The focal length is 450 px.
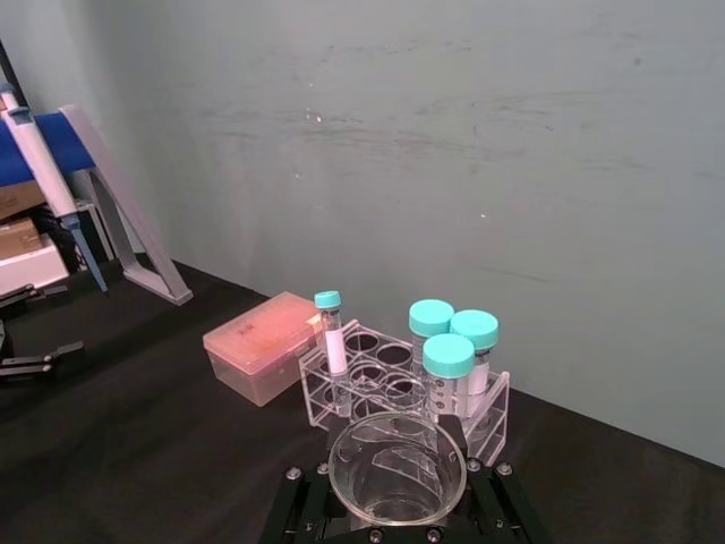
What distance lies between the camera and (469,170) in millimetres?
667

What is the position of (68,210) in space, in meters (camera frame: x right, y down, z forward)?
(-0.345, -0.074, 0.520)

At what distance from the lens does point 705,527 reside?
0.979 feet

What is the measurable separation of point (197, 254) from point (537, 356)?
1.013 m

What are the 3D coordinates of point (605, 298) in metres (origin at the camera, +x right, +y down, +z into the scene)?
(0.341, 0.036, 0.621)

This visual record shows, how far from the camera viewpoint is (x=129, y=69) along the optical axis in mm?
1141

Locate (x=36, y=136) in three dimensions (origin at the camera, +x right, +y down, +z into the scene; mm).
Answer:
(-365, -154, 497)

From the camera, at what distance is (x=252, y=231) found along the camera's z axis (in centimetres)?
110.3

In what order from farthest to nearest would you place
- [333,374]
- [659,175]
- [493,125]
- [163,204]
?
[163,204] → [493,125] → [659,175] → [333,374]

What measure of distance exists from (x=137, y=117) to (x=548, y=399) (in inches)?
48.22

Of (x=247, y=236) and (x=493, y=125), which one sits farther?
(x=247, y=236)

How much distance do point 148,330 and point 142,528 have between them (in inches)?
11.71

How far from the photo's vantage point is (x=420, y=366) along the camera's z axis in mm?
353

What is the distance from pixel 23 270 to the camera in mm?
1556

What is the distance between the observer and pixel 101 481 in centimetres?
37.6

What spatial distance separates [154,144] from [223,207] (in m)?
0.300

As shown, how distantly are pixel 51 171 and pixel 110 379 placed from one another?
0.250 meters

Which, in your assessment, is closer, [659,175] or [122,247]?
[659,175]

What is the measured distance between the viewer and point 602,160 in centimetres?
55.2

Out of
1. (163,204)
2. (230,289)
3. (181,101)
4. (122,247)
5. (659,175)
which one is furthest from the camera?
(163,204)

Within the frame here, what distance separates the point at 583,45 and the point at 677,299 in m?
0.336

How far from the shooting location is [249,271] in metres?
1.192

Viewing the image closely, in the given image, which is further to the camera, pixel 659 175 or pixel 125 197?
pixel 125 197
